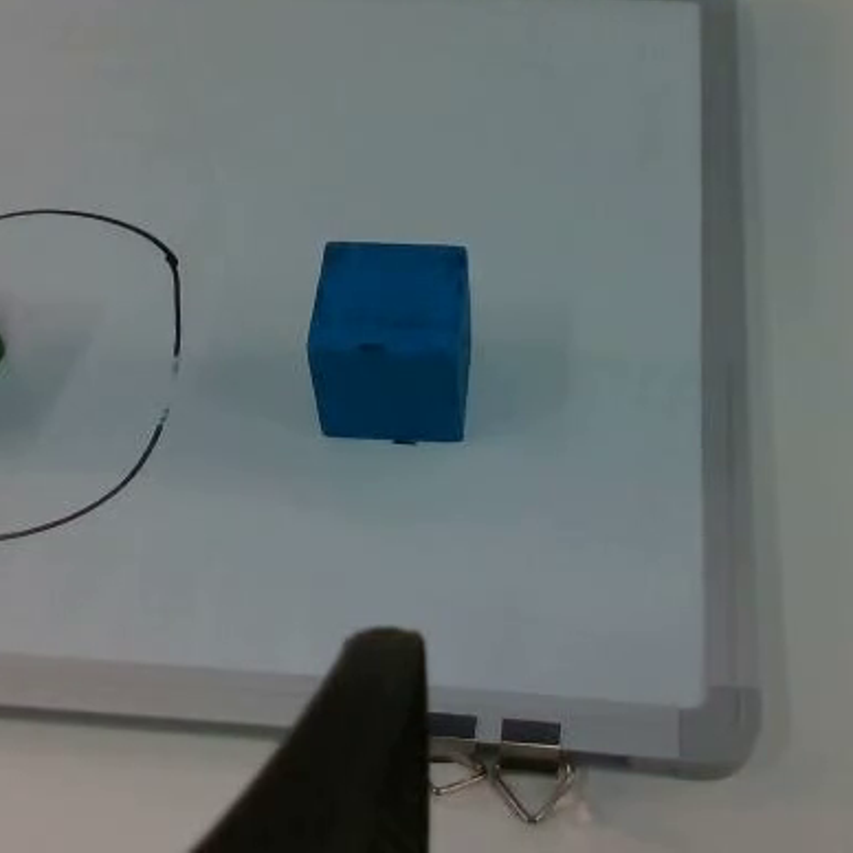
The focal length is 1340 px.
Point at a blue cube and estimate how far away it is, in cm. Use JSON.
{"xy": [390, 324], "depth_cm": 43.3}
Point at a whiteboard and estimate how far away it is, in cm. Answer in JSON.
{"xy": [141, 148], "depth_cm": 57.4}
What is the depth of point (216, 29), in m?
0.626
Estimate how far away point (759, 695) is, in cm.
40.4
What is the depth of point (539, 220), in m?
0.537
